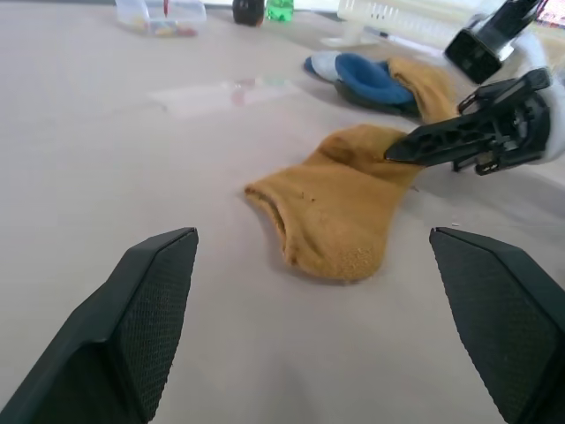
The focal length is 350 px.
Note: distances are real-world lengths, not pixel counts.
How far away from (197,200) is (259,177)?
50 millimetres

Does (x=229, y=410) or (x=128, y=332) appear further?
(x=229, y=410)

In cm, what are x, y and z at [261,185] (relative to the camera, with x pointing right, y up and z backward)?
(-1.2, 1.8, -21.0)

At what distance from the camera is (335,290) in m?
0.17

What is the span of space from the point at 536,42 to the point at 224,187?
0.742ft

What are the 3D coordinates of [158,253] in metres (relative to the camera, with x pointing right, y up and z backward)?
(-0.027, -0.008, -0.076)

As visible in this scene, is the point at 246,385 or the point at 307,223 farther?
the point at 307,223

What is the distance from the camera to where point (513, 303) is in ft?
0.22

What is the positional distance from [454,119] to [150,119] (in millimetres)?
230

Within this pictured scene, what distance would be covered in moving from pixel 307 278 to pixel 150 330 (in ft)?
0.36

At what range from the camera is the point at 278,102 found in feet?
1.18

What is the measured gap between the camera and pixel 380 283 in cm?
17.7

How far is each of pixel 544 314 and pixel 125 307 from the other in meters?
0.07

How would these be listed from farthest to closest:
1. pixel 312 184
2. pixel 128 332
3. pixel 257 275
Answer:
1. pixel 312 184
2. pixel 257 275
3. pixel 128 332

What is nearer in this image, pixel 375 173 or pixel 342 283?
pixel 342 283

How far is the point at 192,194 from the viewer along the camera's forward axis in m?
0.21

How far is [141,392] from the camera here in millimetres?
66

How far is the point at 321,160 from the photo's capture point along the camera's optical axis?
249mm

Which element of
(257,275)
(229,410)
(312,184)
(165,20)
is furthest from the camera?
(165,20)

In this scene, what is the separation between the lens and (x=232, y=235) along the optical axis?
0.611ft

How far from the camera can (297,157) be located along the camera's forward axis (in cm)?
26.9

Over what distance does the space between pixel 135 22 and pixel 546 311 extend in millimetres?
579

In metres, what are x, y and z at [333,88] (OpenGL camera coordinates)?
(0.064, 0.158, -0.429)
